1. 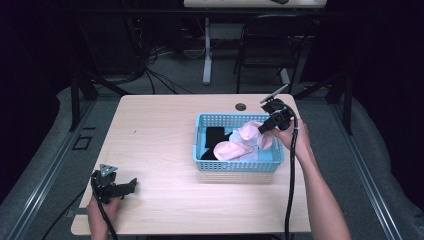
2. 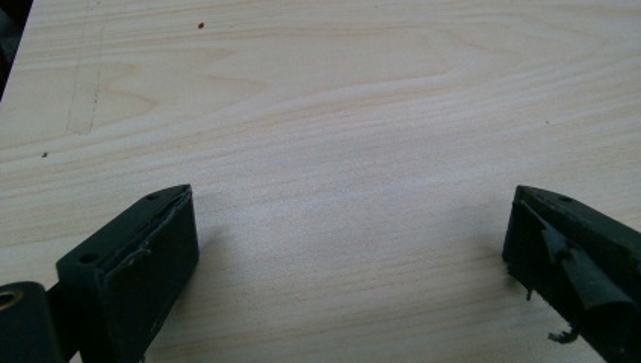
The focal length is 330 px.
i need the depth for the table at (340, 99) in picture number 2 0.164 meters
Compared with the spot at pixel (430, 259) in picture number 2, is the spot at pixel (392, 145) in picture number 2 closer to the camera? no
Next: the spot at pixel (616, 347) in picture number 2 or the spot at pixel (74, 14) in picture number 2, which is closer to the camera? the spot at pixel (616, 347) in picture number 2
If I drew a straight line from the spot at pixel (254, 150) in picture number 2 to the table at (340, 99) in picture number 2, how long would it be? 0.050 meters
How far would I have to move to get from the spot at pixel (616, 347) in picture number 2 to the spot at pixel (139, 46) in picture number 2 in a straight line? 0.225 meters
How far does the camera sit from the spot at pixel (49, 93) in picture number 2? 0.167 meters
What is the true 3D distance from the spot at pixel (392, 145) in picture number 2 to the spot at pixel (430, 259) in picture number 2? 0.053 meters
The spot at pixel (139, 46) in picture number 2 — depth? 0.182 meters
